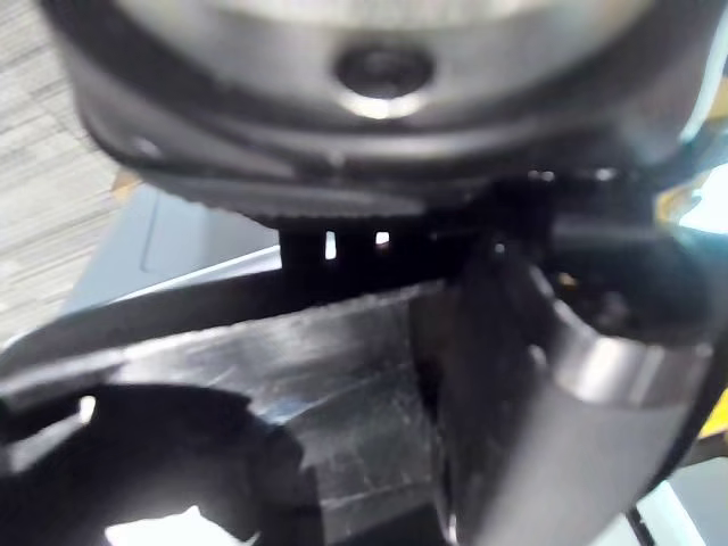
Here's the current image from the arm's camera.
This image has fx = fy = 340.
* **the housing at pixel (341,375) depth estimate:** 3 inches.
* **sensor-to-point (327,481) distance:** 3 inches.
* **point (386,151) z distance from camera:** 2 inches.
* **point (586,431) depth estimate:** 2 inches.
